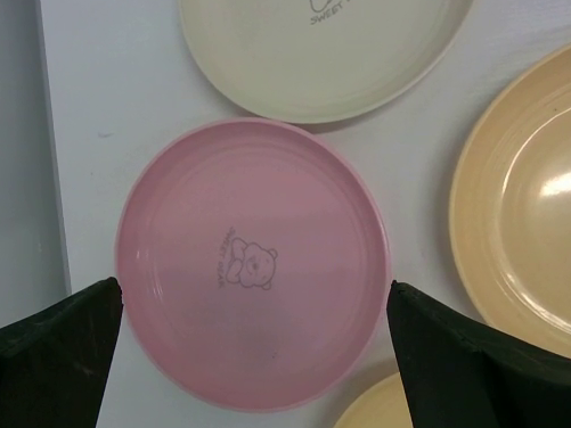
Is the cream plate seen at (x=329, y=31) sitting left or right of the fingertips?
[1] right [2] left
1

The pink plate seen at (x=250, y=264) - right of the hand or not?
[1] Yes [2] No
2

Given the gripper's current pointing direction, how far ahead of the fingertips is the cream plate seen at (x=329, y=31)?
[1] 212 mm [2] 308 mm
1

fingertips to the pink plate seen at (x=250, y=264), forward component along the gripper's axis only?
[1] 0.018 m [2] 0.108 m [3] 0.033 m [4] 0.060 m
2

